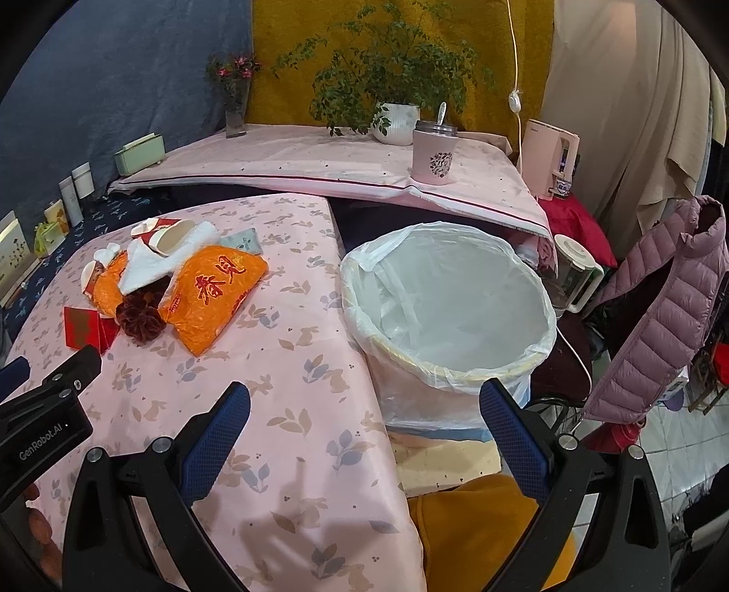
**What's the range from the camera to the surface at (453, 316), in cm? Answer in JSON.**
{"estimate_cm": 45.5}

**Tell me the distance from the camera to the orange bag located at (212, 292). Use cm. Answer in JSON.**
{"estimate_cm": 25.1}

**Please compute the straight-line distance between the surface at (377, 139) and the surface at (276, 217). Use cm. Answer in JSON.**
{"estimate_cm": 53.7}

